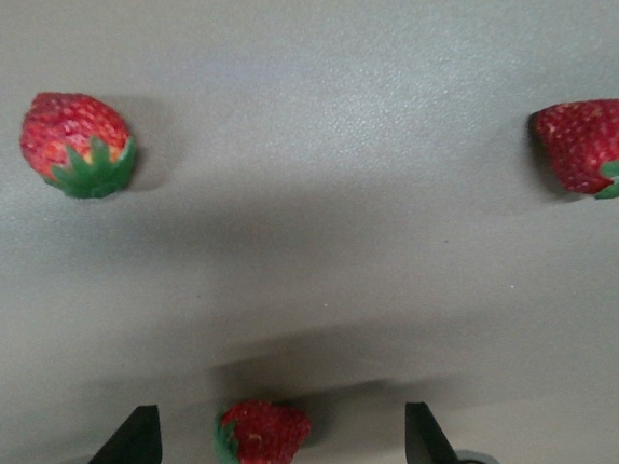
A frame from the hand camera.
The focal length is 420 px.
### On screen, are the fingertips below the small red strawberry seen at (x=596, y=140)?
yes

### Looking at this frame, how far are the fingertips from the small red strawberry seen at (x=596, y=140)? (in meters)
0.142 meters

